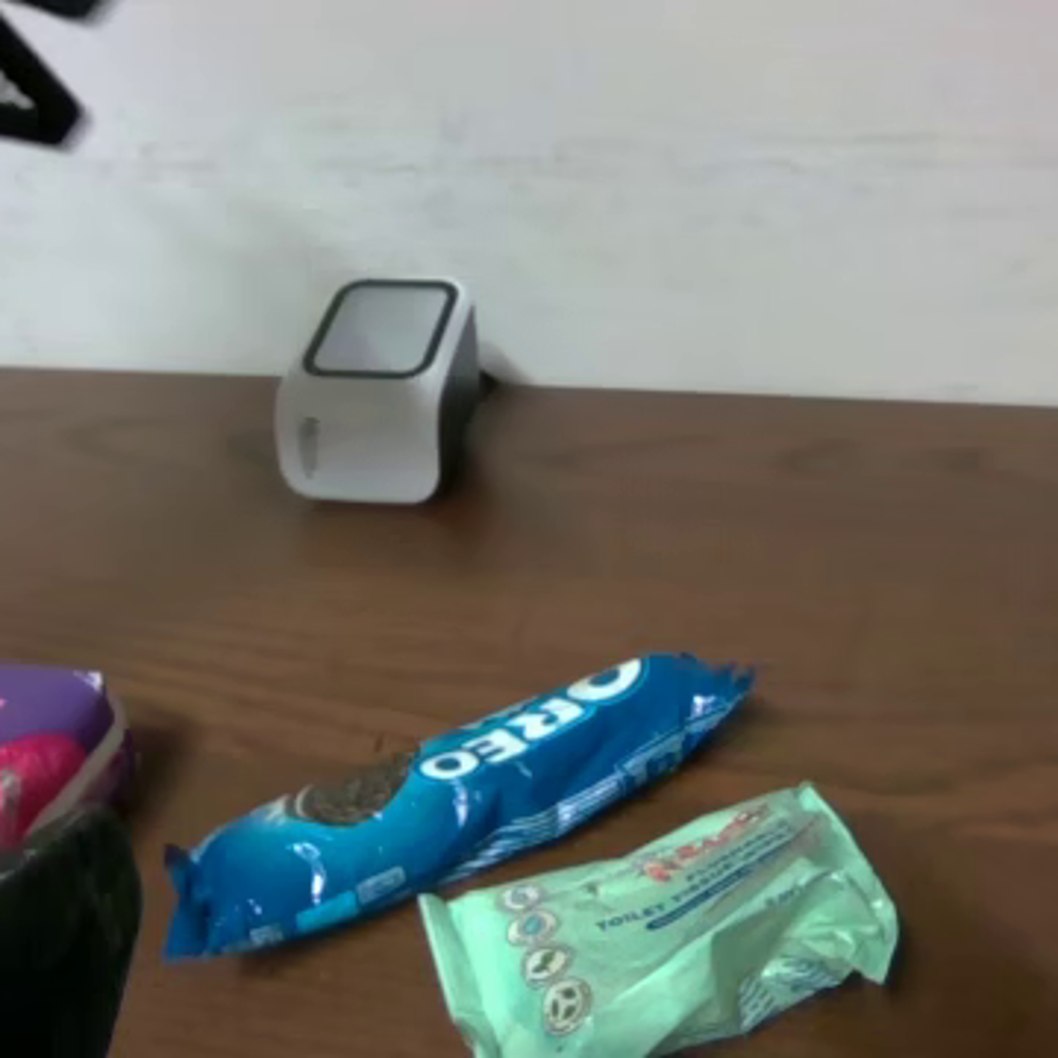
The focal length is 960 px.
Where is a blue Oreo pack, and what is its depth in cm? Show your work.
Pixel: (351, 847)
Endpoints: (175, 917), (748, 687)
Size in pixels = √((748 - 175)² + (917 - 687)²) = 617 px
Physical size ≈ 18.8 cm
Distance = focal length · physical size / size in pixels = 960 · 18.8 / 617 = 29.3 cm
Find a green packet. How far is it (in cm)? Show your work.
Pixel: (624, 956)
Endpoints: (447, 1006), (875, 877)
Size in pixels = √((875 - 447)² + (1006 - 877)²) = 447 px
Physical size ≈ 11.6 cm
Distance = focal length · physical size / size in pixels = 960 · 11.6 / 447 = 24.9 cm
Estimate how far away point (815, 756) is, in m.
0.335
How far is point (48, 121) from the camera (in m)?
0.265
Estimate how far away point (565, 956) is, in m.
0.237
